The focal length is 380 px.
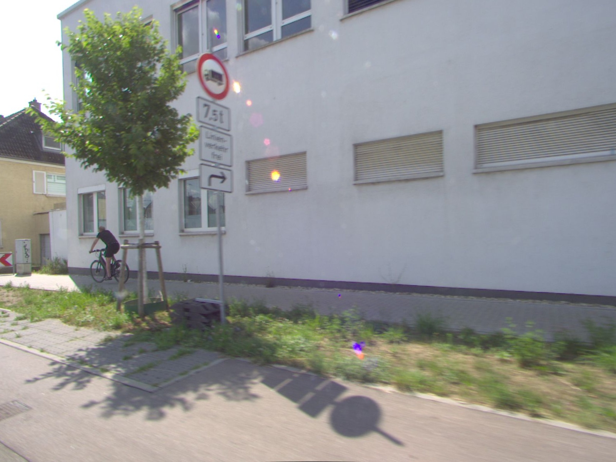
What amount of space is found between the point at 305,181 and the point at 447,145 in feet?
11.3

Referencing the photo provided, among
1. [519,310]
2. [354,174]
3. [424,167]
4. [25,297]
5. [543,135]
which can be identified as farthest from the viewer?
[25,297]

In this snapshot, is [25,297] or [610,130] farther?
[25,297]

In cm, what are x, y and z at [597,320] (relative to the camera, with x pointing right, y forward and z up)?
(411, 532, -123)

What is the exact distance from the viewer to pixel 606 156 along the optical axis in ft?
20.7

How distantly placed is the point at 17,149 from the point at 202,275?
60.5 feet

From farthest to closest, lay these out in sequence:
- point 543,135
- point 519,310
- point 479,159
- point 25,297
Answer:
point 25,297
point 479,159
point 543,135
point 519,310

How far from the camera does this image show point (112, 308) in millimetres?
7188

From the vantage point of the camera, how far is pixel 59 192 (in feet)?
78.3

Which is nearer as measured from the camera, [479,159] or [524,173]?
[524,173]

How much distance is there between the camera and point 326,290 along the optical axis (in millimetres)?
8846

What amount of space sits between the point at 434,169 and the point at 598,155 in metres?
2.71

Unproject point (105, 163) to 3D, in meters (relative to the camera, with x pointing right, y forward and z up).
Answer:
(-3.46, 6.50, 1.11)

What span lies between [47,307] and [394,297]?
7009 millimetres

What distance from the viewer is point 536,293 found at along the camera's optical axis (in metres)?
6.68

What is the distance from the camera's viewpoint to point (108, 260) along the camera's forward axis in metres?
11.8

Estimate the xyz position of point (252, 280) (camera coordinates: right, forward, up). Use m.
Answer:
(-1.50, 10.23, -1.28)

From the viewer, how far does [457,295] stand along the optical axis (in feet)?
24.2

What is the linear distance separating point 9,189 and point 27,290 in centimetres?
1470

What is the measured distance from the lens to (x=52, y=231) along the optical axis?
21570mm

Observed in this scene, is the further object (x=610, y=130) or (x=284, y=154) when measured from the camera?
(x=284, y=154)

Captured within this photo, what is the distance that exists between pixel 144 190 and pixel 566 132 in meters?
7.36

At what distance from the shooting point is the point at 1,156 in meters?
21.0
